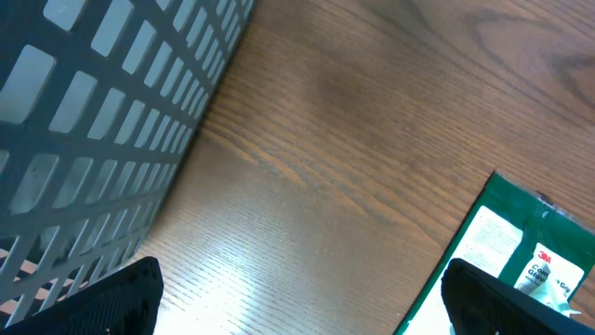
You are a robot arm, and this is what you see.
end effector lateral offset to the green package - Right 23.7 centimetres
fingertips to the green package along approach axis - 18.6 centimetres
